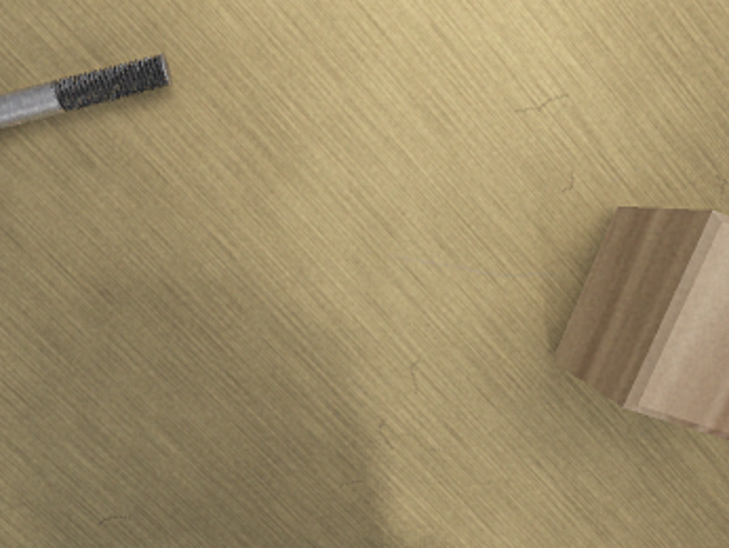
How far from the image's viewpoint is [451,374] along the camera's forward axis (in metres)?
0.142

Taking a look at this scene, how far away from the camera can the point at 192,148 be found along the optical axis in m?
0.130

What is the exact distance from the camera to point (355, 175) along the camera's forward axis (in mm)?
134

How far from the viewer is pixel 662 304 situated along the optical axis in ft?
0.369

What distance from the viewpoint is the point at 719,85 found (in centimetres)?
14.0

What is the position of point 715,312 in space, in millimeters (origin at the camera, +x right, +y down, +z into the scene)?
(54, 7, 110)

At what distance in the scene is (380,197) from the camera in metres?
0.135

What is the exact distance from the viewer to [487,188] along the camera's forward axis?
13.8 centimetres

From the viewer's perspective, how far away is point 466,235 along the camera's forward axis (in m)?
0.138

